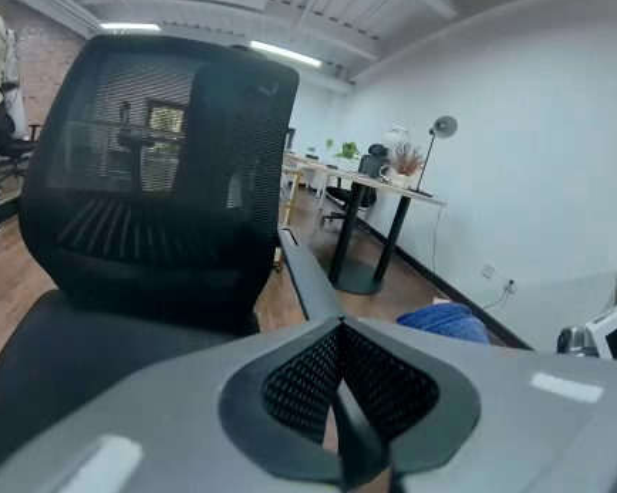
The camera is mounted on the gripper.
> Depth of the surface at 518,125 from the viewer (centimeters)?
94
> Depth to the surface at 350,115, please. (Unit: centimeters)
360
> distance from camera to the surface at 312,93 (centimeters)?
402
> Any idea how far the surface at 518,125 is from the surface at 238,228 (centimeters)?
187
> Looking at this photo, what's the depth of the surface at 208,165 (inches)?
13
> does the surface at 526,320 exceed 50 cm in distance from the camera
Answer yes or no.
Yes
